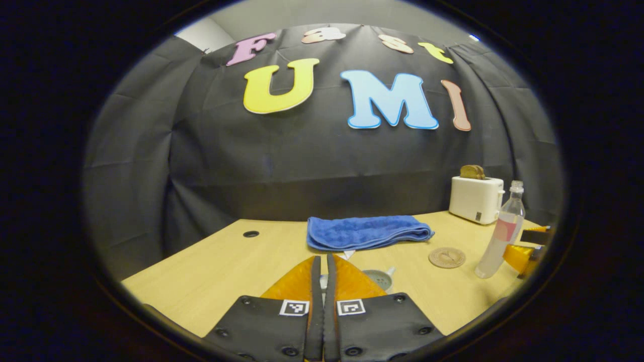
The folded blue towel at (367,232) sits 42 cm from the camera.
The depth of pixel (211,121) minus the depth of the wooden table at (211,271) comes out to 29 cm.
A straight line from the wooden table at (211,271) to the folded blue towel at (367,232) would be 42 cm long.
Pixel (260,240) is at a depth of 46 cm.
Of pixel (263,211) and pixel (397,157), the one in front from the camera's view is pixel (397,157).
